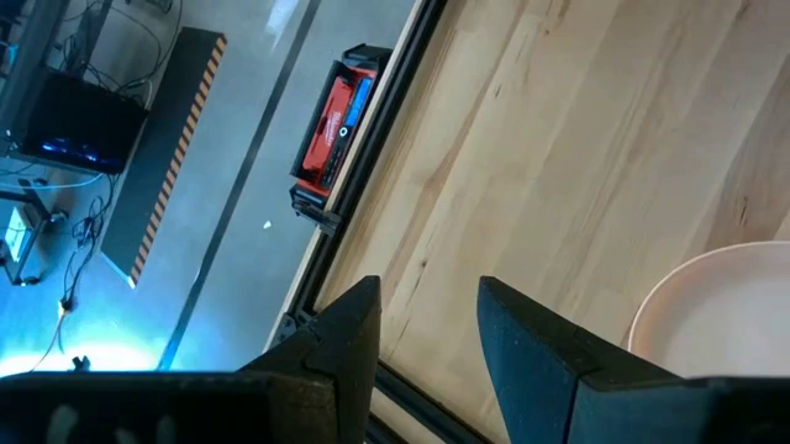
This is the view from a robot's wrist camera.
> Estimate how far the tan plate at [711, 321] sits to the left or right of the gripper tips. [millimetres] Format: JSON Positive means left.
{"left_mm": -231}
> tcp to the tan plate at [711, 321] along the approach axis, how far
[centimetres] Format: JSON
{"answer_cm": 16.5}
